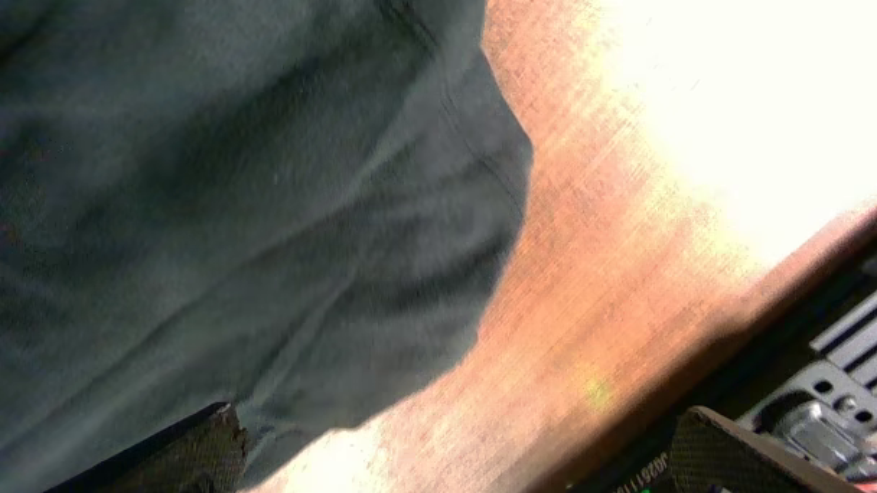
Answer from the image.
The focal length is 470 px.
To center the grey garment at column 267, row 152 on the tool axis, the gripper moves 54mm to the left and 43mm up.
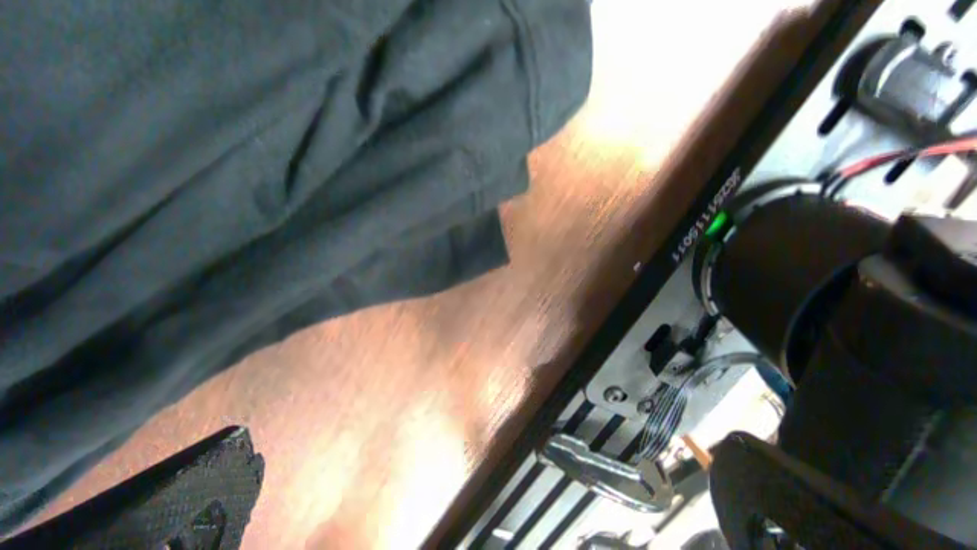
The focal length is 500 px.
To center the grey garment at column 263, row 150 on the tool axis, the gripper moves 86mm to the left and 35mm up.
